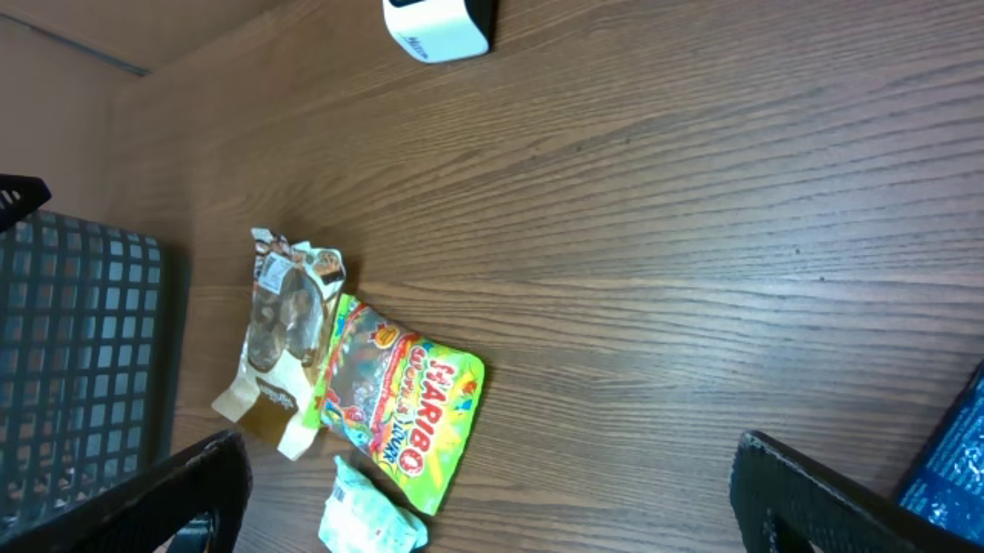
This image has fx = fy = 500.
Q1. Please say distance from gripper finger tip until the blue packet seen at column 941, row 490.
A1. 27.1 centimetres

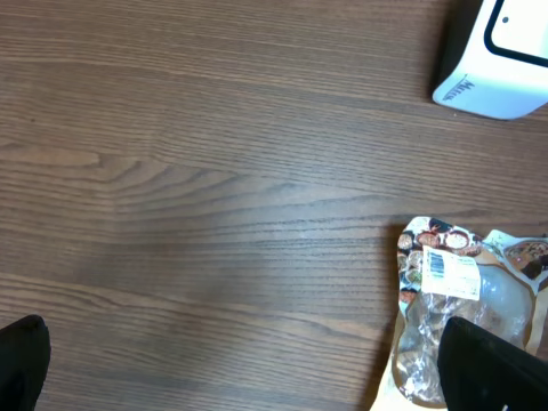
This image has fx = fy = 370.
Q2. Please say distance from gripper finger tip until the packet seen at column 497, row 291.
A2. 34.8 centimetres

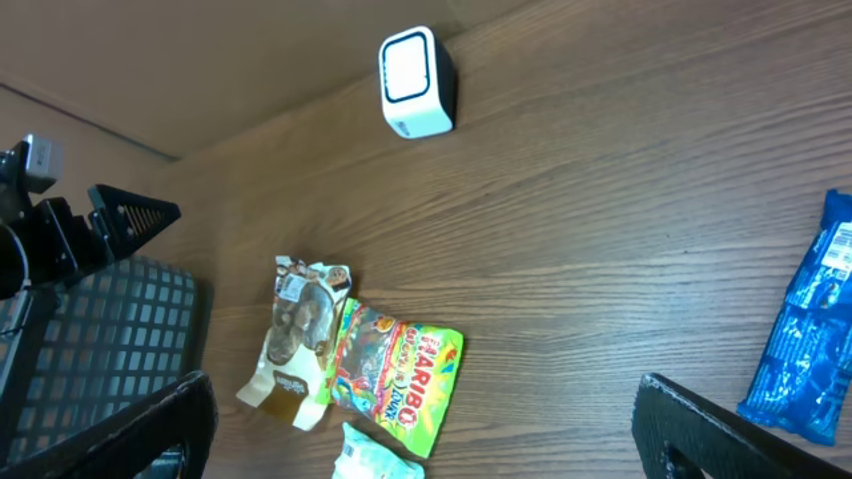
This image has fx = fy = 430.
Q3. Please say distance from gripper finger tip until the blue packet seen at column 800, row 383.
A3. 36.5 centimetres

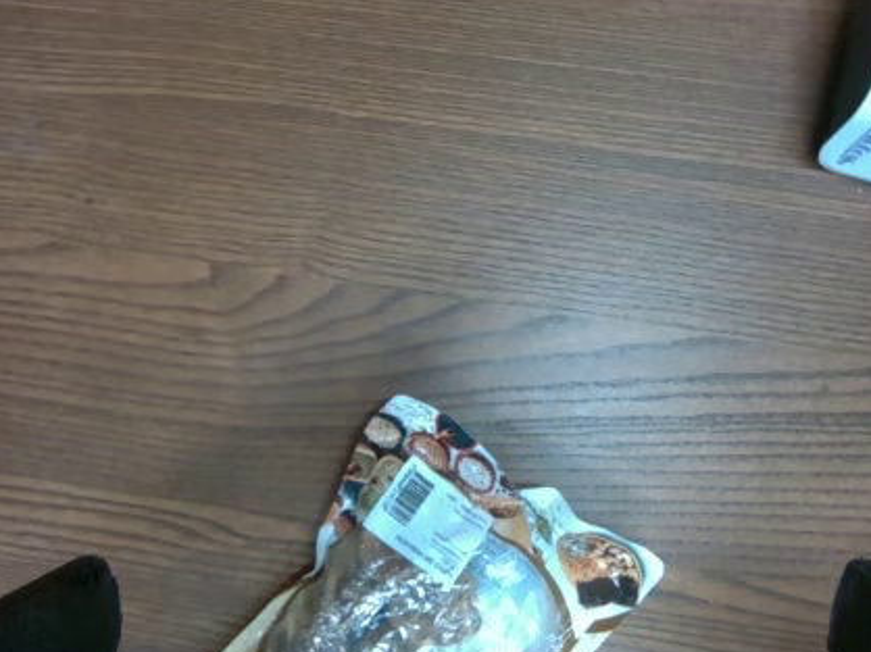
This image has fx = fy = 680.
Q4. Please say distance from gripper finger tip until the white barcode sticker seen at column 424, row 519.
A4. 21.6 centimetres

